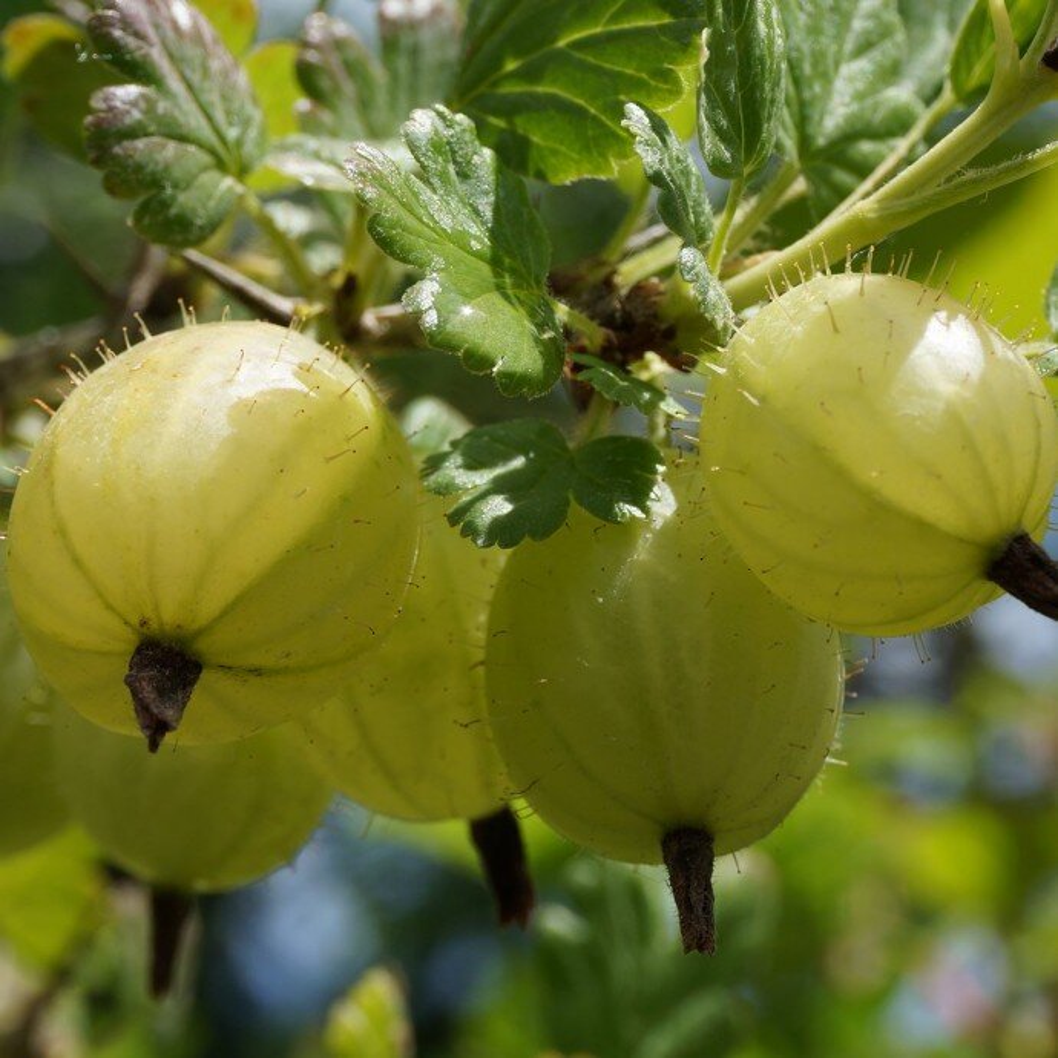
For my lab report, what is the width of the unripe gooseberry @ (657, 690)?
0.7 inches

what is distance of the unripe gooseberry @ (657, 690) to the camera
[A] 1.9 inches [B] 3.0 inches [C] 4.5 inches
[C] 4.5 inches

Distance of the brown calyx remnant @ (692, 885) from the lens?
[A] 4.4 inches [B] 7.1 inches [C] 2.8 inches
[A] 4.4 inches

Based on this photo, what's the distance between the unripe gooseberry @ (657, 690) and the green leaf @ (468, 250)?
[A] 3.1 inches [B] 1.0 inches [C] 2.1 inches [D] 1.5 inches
[B] 1.0 inches

